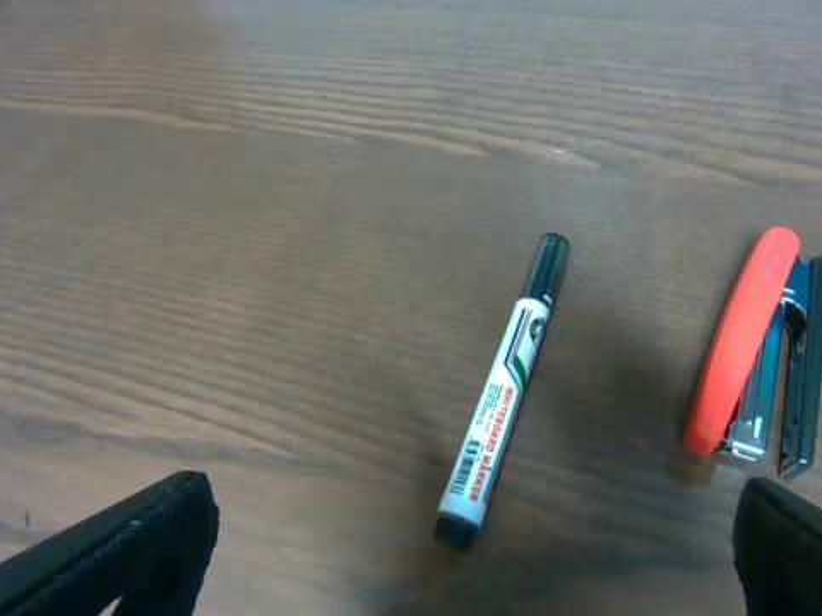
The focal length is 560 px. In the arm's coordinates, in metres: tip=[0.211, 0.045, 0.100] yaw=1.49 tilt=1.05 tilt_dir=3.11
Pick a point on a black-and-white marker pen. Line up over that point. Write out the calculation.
Black-and-white marker pen: at (461, 507)
Going straight down, the gripper lands at: (494, 591)
Error right in the image ≈ -0.010 m
Error up in the image ≈ 0.024 m
Image right, in the arm's axes = (cos(yaw), sin(yaw)) = (cos(1.49), sin(1.49)) = (0.081, 0.997)
Image up, in the arm's axes = (-sin(yaw), cos(yaw)) = (-0.997, 0.081)
Move = error right × image right + error up × image up = -0.010 × (0.081, 0.997) + 0.024 × (-0.997, 0.081) = (-0.025, -0.008) m
Target = tip + move = (0.211, 0.045) + (-0.025, -0.008) = (0.186, 0.037) m
Length of the move = √((-0.025)² + (-0.008)²) = 0.026 m
Lined up already (within 0.02 m)? 0.026 ≥ 0.02, so no
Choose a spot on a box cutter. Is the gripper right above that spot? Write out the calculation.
Box cutter: at (778, 305)
Going straight down, the gripper lands at: (494, 591)
Error right in the image ≈ 0.114 m
Error up in the image ≈ 0.096 m
Image right, in the arm's axes = (cos(yaw), sin(yaw)) = (cos(1.49), sin(1.49)) = (0.081, 0.997)
Image up, in the arm's axes = (-sin(yaw), cos(yaw)) = (-0.997, 0.081)
Move = error right × image right + error up × image up = 0.114 × (0.081, 0.997) + 0.096 × (-0.997, 0.081) = (-0.086, 0.121) m
Target = tip + move = (0.211, 0.045) + (-0.086, 0.121) = (0.125, 0.166) m
Length of the move = √((-0.086)² + 0.121²) = 0.148 m
Lined up (within 0.02 m)? 0.148 ≥ 0.02, so no
